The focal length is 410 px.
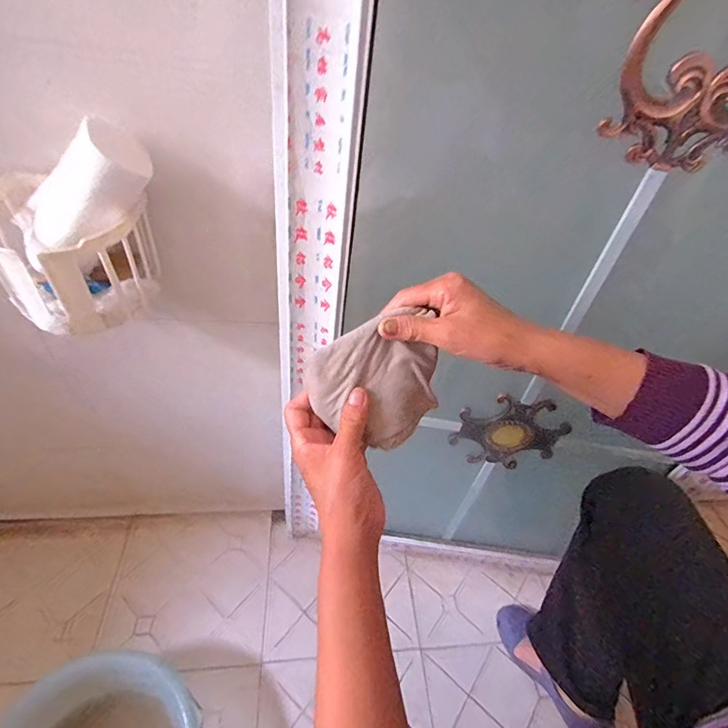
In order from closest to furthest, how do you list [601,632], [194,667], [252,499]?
1. [601,632]
2. [194,667]
3. [252,499]

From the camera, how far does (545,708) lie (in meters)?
0.729

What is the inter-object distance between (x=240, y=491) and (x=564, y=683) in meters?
0.676

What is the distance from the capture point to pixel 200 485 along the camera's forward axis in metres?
0.878

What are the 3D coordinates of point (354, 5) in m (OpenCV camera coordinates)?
(-0.007, -0.257, 0.295)

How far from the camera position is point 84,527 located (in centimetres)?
87.8

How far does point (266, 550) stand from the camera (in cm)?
88.6

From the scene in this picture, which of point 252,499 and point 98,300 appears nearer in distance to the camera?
point 98,300

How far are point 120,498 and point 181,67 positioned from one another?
820 millimetres

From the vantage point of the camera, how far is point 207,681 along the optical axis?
0.704 metres

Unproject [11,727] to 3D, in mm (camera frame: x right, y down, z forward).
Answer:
(-524, 540, 611)

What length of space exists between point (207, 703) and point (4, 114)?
0.860m

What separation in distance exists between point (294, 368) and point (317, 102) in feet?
1.011

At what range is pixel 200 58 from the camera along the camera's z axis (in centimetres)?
37.8

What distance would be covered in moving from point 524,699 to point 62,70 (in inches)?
43.26

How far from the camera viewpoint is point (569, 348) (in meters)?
0.316

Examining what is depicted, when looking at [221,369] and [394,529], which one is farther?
[394,529]

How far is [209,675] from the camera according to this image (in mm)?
709

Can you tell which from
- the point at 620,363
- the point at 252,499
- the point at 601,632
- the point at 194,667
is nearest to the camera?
the point at 620,363

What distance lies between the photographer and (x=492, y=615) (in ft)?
2.748

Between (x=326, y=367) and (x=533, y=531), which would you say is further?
(x=533, y=531)

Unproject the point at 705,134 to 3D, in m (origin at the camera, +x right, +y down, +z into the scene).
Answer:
(0.280, -0.188, 0.336)

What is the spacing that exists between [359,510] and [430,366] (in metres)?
0.136
